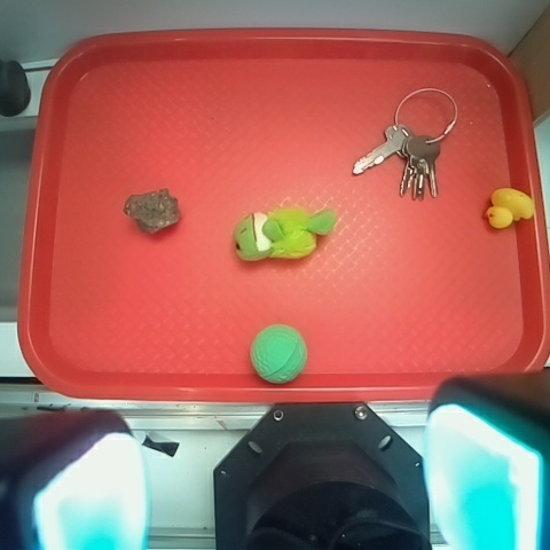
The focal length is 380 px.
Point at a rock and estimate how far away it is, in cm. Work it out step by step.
Pixel: (151, 210)
Endpoints: (128, 217), (179, 207)
Apparent span = √((179 − 128)² + (217 − 207)²) = 52 px
Actual span ≈ 3.7 cm
Depth = focal length × actual span / apparent span = 380 × 3.7 / 52 = 27.0 cm
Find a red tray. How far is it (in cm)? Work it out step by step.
Pixel: (69, 344)
Endpoints: (26, 215), (543, 215)
Apparent span = 543 − 26 = 517 px
Actual span ≈ 40.4 cm
Depth = focal length × actual span / apparent span = 380 × 40.4 / 517 = 29.7 cm
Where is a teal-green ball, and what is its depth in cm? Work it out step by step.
Pixel: (277, 353)
Endpoints: (279, 324), (279, 383)
Apparent span = 383 − 324 = 59 px
Actual span ≈ 4.0 cm
Depth = focal length × actual span / apparent span = 380 × 4.0 / 59 = 25.8 cm
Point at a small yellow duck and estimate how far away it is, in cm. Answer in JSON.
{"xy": [510, 207], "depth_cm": 29.6}
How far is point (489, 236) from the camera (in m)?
0.307
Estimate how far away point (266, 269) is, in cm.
29.4
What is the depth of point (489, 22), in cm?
29.7
